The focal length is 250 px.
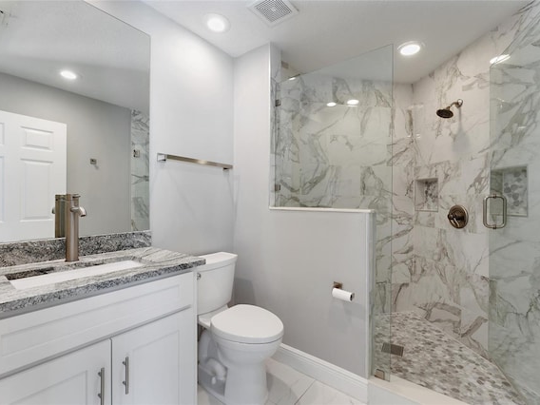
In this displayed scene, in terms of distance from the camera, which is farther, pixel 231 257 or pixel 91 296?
pixel 231 257

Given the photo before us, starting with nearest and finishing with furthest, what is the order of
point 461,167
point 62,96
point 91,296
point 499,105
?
point 91,296 → point 62,96 → point 499,105 → point 461,167

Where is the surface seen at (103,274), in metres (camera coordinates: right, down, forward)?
(-0.68, 0.29, 1.07)

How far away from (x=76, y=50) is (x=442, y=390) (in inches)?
112

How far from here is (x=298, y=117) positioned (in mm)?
2062

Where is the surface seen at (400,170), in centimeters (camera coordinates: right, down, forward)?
(137, -33, 254)

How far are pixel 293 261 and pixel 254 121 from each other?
3.82 ft

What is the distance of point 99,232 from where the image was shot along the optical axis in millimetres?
1477

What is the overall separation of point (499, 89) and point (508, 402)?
1.97 meters

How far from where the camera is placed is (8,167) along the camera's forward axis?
1213 mm

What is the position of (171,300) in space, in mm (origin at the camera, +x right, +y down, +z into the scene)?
(-449, 454, 1185)

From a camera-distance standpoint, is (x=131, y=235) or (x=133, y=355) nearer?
(x=133, y=355)

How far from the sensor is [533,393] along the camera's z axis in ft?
4.20

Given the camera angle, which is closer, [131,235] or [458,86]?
[131,235]

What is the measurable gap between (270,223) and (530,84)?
1833mm

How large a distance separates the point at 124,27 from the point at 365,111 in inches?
65.2

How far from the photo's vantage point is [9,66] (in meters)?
1.24

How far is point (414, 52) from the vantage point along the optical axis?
2071mm

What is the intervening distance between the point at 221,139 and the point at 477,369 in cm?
250

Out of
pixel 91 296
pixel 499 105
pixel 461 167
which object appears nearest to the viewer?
pixel 91 296

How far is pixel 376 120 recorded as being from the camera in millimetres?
1820

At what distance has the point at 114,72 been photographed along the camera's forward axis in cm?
157

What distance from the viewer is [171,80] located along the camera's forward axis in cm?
178
